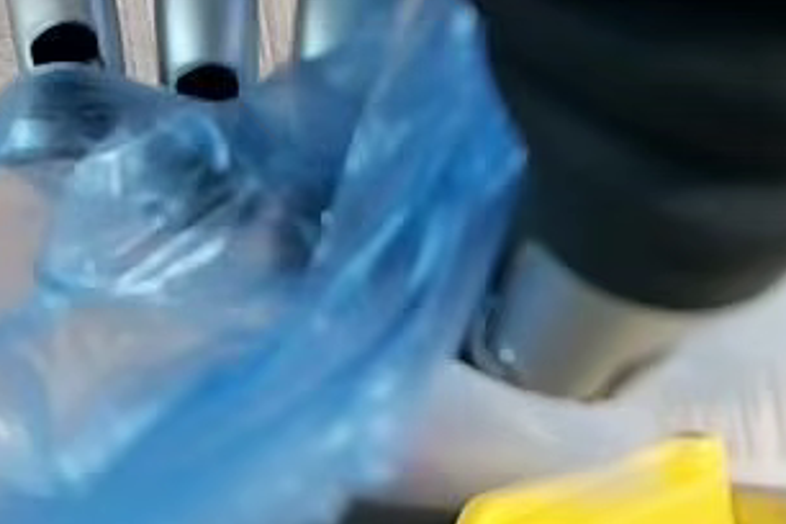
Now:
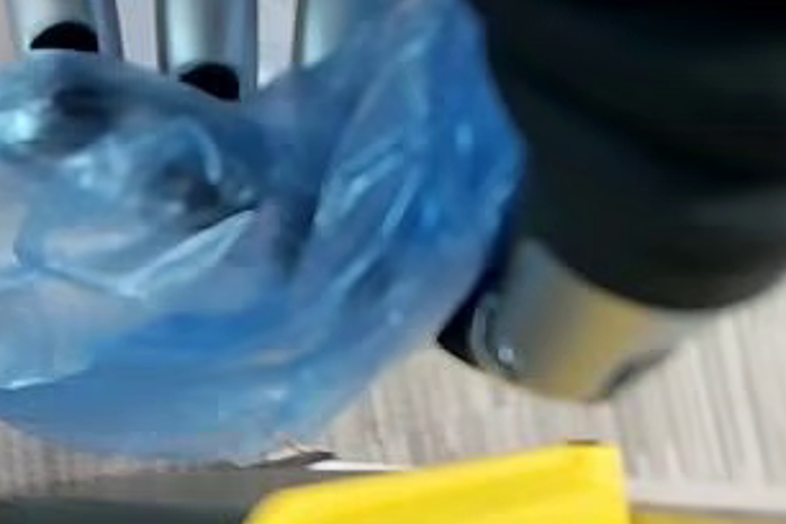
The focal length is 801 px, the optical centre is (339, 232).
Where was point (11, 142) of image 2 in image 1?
moved
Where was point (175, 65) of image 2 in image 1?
on the gripper
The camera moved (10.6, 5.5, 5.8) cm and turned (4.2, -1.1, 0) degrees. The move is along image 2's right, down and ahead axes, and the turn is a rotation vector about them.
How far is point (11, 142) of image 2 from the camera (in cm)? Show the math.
Same point in image 1: it moved, so can't triangulate
Estimated depth ≈ 11.4 cm
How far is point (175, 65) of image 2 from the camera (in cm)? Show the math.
Same point in image 1: it moves with the camera, so can't triangulate
Estimated depth ≈ 15.2 cm
